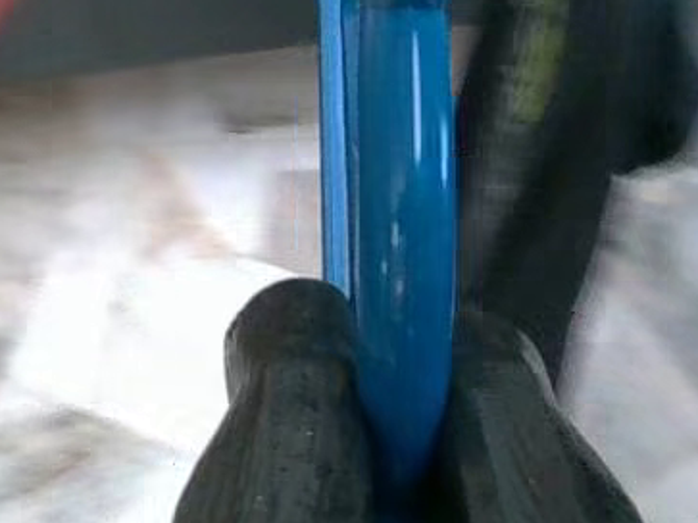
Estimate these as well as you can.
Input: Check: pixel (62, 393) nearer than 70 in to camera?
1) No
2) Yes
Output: 2
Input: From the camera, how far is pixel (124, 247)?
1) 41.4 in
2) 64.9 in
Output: 1
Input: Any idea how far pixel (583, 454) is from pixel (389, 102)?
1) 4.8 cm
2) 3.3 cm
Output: 2
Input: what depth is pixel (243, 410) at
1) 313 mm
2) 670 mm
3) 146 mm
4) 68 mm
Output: 4
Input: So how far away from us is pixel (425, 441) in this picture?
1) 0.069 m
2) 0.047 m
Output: 1
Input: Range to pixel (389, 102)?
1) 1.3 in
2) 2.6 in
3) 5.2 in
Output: 2
